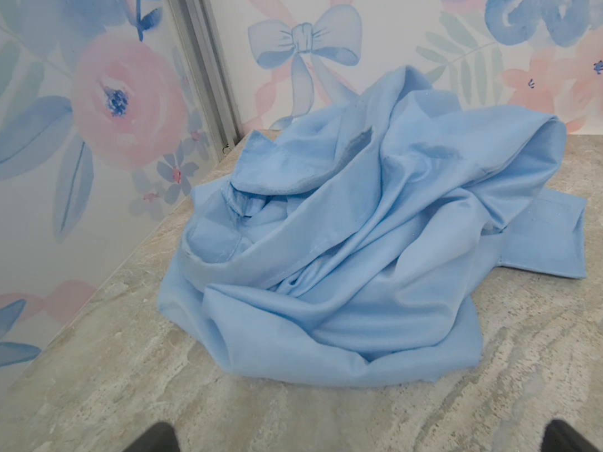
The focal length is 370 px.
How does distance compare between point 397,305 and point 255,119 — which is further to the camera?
point 255,119

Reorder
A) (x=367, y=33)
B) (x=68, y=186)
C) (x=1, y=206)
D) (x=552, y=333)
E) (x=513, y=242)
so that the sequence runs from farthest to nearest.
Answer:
(x=367, y=33) → (x=68, y=186) → (x=1, y=206) → (x=513, y=242) → (x=552, y=333)

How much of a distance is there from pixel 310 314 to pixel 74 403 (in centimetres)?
15.1

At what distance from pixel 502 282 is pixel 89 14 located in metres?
0.407

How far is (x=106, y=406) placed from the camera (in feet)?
0.767

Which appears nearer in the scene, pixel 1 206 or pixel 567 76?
pixel 1 206

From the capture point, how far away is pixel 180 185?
0.486m

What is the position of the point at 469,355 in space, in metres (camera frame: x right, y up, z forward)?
(0.092, -0.066, 0.191)

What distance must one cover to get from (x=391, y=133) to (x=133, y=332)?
0.695 ft

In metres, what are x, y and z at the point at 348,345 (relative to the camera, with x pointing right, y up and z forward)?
(0.026, -0.060, 0.197)

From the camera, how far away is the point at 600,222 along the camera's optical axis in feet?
0.866

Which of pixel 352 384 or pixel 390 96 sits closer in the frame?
pixel 352 384

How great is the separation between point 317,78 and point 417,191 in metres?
0.315

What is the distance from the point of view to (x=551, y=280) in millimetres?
233

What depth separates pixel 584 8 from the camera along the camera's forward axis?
33.5cm

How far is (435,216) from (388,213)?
0.031 m

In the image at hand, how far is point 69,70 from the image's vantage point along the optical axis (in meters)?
0.352

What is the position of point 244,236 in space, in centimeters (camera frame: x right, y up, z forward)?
(-3.6, -0.7, 26.2)

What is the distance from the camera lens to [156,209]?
45.3 cm

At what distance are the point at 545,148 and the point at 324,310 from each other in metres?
0.158

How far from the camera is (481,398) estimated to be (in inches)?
7.30

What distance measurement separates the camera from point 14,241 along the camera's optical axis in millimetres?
320

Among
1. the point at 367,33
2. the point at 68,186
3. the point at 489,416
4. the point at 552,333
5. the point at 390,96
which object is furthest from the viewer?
the point at 367,33
